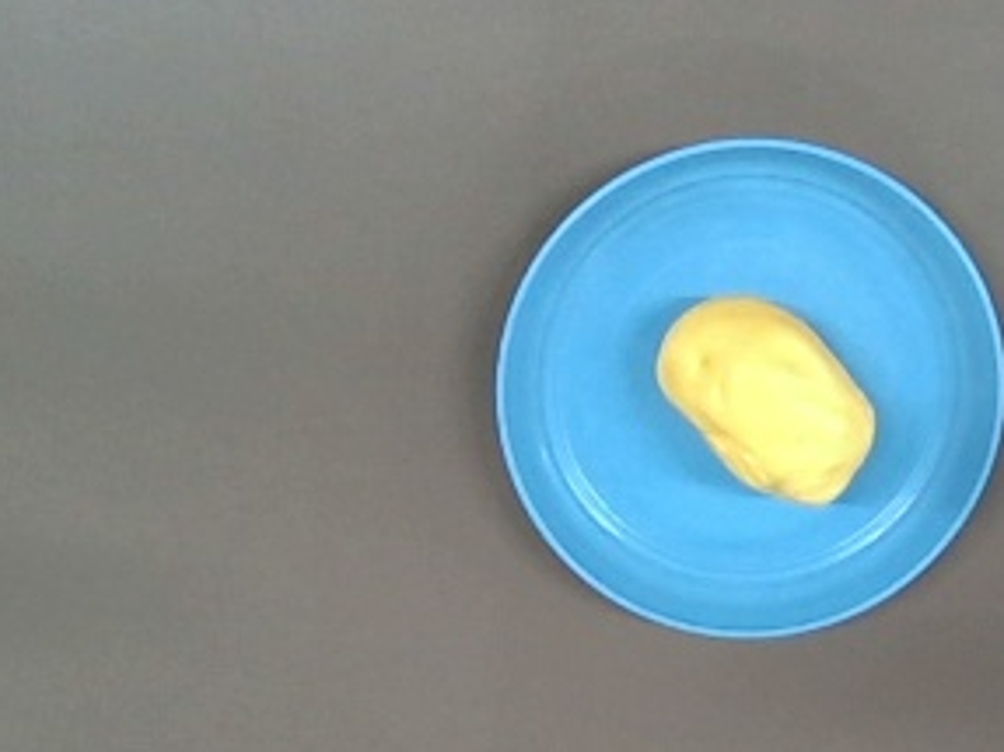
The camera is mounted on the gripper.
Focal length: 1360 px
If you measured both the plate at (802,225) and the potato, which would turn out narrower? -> The potato.
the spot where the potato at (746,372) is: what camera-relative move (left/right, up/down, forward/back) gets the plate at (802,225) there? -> 23 millimetres left, 60 millimetres down, 28 millimetres back.
